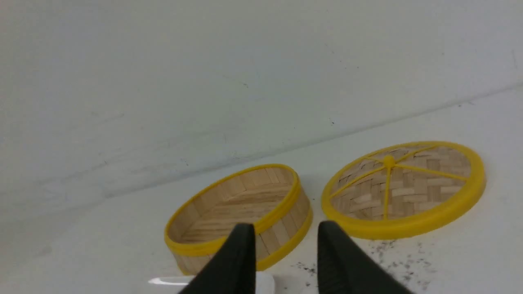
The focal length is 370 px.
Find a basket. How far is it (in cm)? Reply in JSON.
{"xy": [258, 197], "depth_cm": 64.5}
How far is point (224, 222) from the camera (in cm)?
60.9
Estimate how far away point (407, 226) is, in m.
0.443
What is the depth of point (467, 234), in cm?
41.6
